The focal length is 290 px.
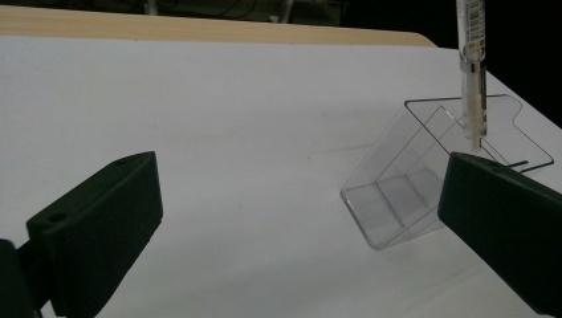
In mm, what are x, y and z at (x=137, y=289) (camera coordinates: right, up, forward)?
(-84, -77, 168)

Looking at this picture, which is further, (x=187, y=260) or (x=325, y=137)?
(x=325, y=137)

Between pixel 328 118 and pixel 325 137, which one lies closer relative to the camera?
pixel 325 137

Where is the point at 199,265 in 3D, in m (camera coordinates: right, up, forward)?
(-0.052, -0.069, 0.185)

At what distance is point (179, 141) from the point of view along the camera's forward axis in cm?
24.5

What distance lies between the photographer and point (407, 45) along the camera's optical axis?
56.1cm

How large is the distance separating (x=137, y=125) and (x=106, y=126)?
2.3 centimetres

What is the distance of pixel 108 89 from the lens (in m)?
0.260

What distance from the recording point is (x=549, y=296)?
0.063 metres

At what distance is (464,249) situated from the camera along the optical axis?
0.824ft

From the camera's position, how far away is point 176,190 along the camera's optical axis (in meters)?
0.215

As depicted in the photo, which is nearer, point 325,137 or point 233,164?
point 233,164

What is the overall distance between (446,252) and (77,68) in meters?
0.372

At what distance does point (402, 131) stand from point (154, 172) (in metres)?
0.154

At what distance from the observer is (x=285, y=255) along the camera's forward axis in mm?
205

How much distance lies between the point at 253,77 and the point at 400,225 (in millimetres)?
222

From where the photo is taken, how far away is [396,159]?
19.3 cm
